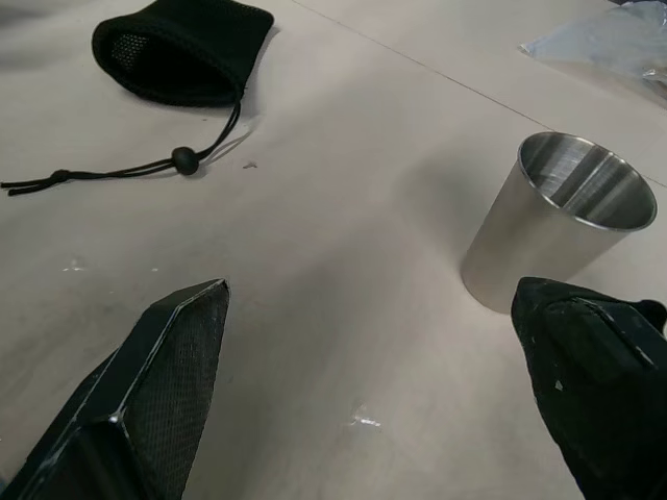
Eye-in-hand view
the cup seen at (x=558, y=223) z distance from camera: 6.6 in.
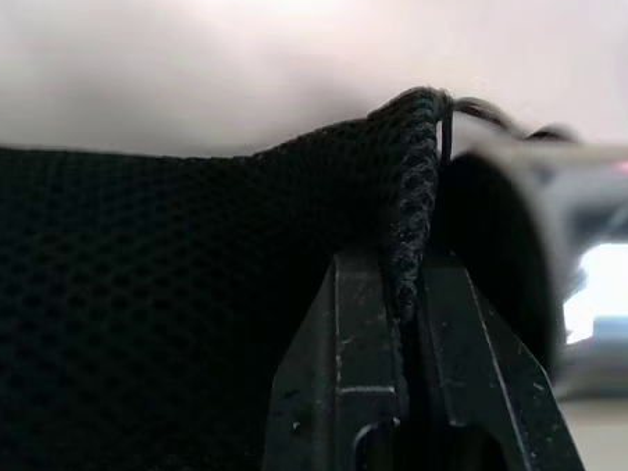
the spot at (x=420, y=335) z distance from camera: 2.5 in.
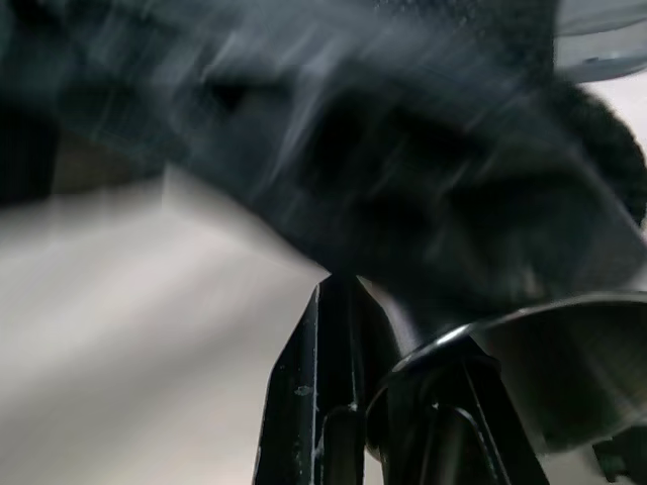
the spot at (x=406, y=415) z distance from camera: 2.5 in.
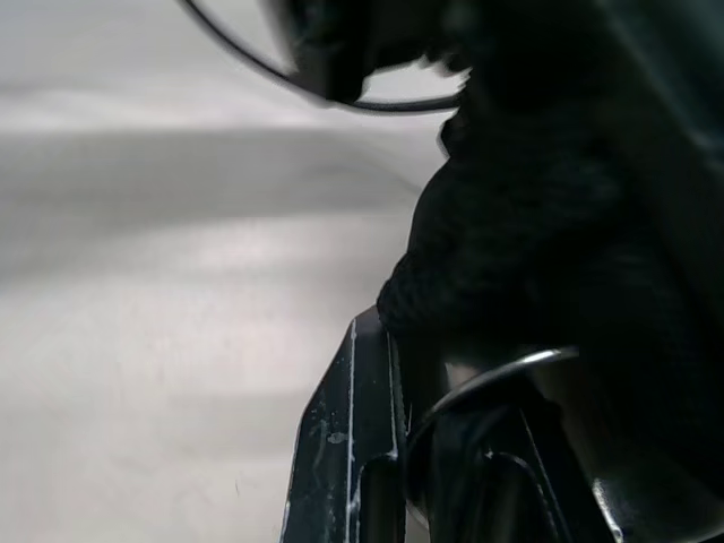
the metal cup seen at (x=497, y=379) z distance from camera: 2.4 in.
